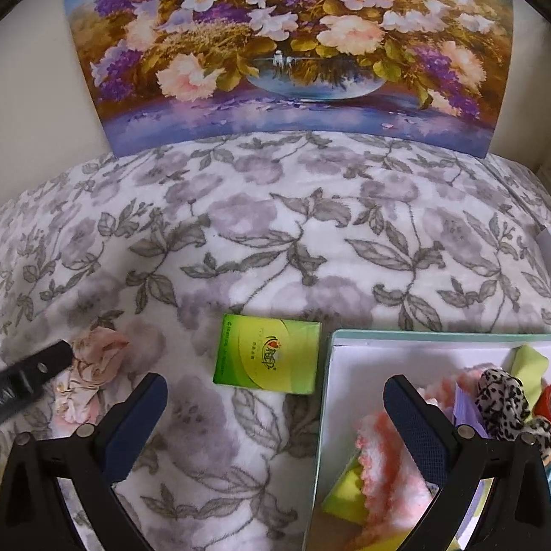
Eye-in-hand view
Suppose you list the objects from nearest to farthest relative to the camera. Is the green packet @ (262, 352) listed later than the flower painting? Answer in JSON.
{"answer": "no"}
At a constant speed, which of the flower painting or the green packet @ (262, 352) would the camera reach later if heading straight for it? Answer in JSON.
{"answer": "the flower painting"}
